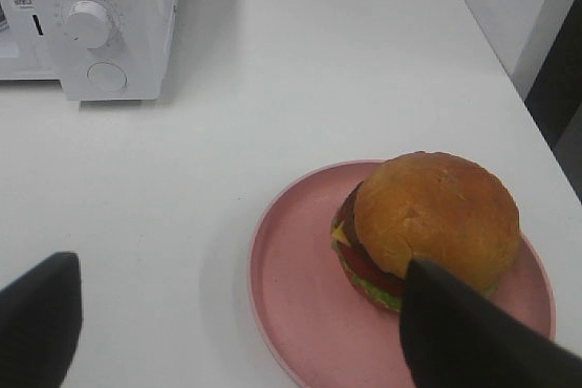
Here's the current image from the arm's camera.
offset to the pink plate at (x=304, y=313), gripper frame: Right by 4.4 centimetres, then down by 15.7 centimetres, then forward by 19.6 centimetres.
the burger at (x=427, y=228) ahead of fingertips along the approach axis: 17.7 centimetres.
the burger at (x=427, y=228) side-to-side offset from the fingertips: Right by 11.2 centimetres.
